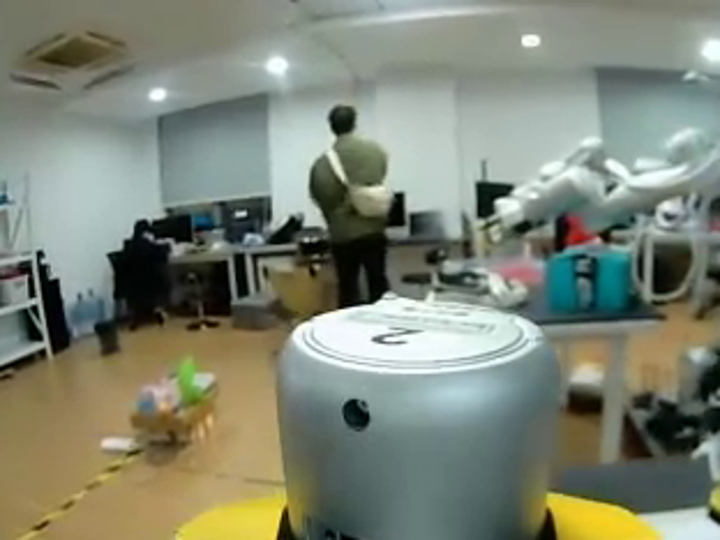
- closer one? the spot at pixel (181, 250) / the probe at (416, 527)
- It looks like the probe at (416, 527) is nearer.
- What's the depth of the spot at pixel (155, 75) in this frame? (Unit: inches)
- Roughly 165 in.
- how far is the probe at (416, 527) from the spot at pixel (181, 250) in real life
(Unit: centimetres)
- approx 556 cm
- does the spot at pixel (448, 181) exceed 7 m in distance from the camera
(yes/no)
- No
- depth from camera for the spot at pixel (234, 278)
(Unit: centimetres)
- It's roughly 517 cm from the lens.
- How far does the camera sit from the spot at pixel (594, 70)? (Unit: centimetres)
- 441 cm or so.
